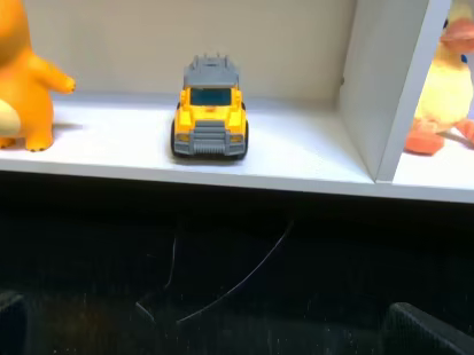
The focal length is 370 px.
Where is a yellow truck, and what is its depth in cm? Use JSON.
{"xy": [209, 132], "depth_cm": 28.0}
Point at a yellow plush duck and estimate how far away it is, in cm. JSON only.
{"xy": [443, 107], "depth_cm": 32.2}
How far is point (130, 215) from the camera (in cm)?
40.5
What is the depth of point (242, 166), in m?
0.301
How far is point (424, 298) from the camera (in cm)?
29.9
